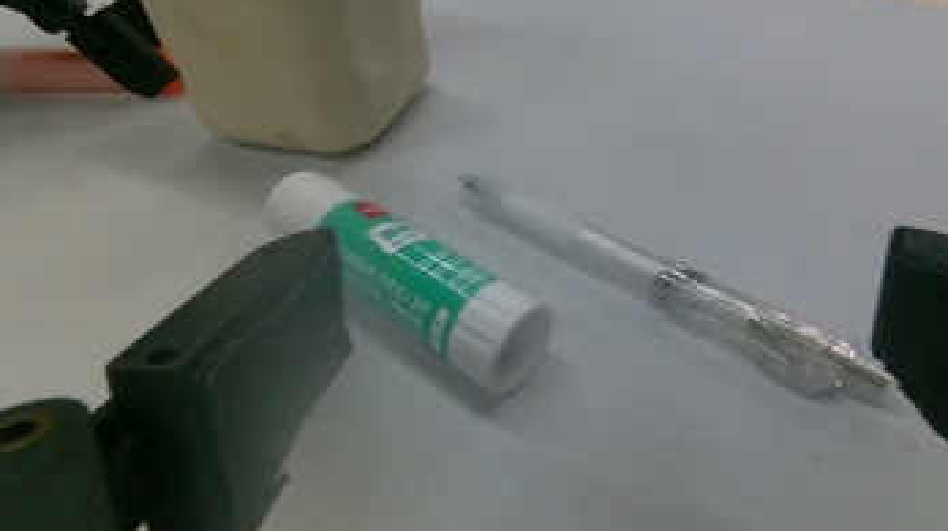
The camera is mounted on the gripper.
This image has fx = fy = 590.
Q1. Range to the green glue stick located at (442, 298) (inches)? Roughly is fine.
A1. 6 in

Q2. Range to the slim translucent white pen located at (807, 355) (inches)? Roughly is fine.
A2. 6 in

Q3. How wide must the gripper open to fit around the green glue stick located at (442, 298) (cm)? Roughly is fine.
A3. 2 cm

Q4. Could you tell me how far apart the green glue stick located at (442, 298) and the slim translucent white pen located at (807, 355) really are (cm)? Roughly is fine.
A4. 9 cm

